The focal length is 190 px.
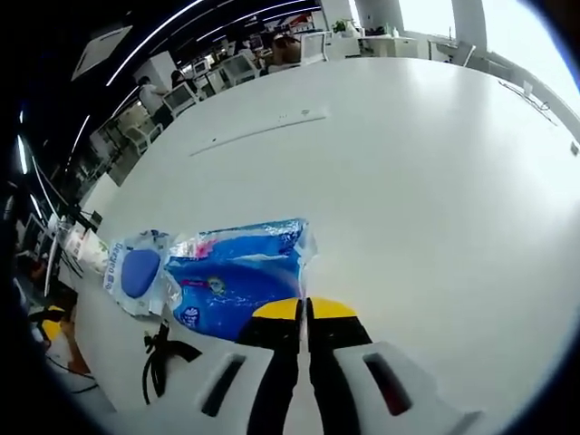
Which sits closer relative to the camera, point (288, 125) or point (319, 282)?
point (319, 282)

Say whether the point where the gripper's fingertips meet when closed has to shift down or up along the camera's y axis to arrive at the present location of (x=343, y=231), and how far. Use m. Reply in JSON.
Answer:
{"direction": "up", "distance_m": 0.039}

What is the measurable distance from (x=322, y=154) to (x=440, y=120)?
0.723ft

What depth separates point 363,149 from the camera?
0.221m

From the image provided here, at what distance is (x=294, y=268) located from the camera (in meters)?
0.126

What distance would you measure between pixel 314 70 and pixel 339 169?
581mm

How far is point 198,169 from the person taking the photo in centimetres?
30.7

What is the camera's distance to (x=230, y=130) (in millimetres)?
367

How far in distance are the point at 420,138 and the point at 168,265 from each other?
32.7cm

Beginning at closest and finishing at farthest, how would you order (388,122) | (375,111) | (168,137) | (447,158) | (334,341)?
1. (334,341)
2. (447,158)
3. (388,122)
4. (375,111)
5. (168,137)

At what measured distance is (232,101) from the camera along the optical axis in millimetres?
536

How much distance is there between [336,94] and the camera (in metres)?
0.352

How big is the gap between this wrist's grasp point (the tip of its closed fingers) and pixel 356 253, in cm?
4.7

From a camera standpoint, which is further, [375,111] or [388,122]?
[375,111]

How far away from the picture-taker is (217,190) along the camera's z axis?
249 mm

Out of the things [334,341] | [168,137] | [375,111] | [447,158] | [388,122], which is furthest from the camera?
[168,137]

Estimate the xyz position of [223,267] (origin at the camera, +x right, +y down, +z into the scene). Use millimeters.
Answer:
(-56, 41, 131)

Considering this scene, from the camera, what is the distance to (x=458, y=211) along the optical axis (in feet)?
0.458

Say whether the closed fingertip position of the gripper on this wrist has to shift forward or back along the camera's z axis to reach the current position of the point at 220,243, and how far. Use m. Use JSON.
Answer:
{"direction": "forward", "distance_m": 0.022}

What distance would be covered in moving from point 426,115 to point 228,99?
643 millimetres

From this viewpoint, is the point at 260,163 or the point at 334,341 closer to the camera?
the point at 334,341

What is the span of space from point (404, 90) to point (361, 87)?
10.3 centimetres

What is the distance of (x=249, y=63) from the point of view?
75.25 inches

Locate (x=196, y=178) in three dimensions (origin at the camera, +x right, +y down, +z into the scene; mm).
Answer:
(-173, -56, 288)

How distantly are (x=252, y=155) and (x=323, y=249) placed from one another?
0.628 feet

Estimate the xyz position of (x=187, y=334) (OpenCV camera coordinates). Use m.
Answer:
(-0.109, 0.120, 0.135)

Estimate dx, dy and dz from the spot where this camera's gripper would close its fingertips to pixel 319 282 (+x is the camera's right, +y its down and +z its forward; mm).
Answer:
(5, 0, 16)
